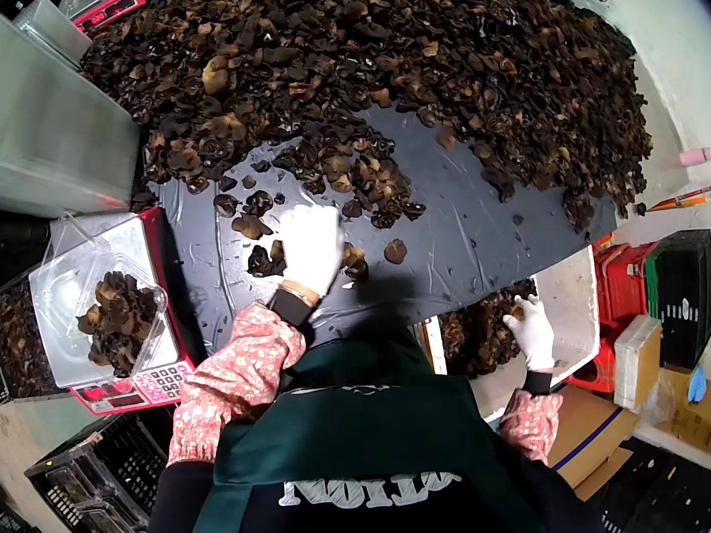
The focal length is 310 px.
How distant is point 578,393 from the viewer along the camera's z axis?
1.272m

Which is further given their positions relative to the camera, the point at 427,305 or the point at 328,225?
the point at 427,305

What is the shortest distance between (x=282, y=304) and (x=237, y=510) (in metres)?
0.264

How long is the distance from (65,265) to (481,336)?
3.535ft

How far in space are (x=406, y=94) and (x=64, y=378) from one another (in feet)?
2.630

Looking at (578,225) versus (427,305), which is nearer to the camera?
(427,305)

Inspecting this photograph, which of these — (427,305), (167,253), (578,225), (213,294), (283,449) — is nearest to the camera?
(283,449)

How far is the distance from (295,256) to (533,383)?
427 mm

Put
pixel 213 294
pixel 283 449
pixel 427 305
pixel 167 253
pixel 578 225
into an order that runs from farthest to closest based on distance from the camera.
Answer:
pixel 578 225, pixel 427 305, pixel 213 294, pixel 167 253, pixel 283 449

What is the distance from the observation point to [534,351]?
0.420 m

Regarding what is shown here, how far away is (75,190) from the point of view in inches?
11.08

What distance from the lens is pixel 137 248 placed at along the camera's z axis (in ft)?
1.148

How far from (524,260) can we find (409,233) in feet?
0.850

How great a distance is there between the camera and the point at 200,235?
1.531ft

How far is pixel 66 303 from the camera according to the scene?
32.3 cm

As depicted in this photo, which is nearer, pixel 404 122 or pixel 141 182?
pixel 141 182

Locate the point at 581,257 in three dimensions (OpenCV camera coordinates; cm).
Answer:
(75.8, -3.8, 81.2)

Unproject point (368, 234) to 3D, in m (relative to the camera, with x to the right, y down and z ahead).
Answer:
(0.022, -0.053, 0.509)

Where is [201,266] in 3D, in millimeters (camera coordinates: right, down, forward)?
(-255, -2, 464)

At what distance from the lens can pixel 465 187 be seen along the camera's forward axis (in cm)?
53.6

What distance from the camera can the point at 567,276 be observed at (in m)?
0.886

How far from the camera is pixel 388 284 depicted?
0.512 m

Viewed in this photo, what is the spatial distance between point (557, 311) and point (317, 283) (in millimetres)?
1003
